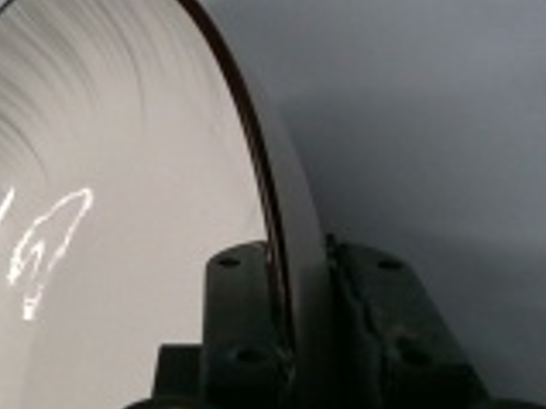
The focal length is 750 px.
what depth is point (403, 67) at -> The depth is 5.5 inches.
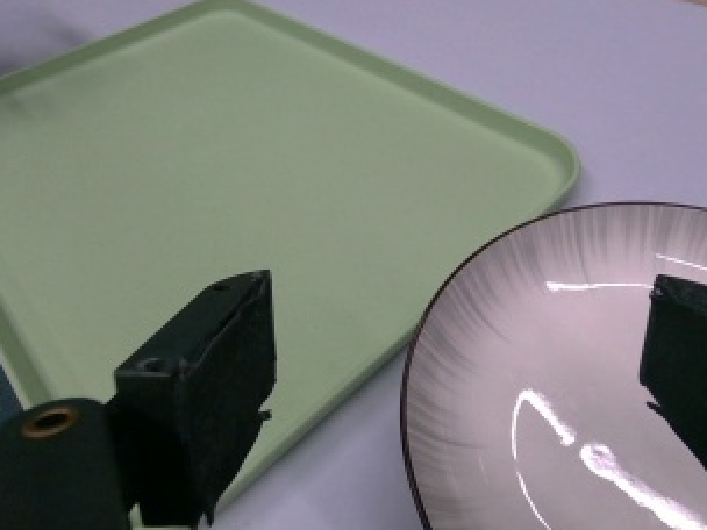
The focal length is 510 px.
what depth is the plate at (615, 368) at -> The depth is 7.3 inches.
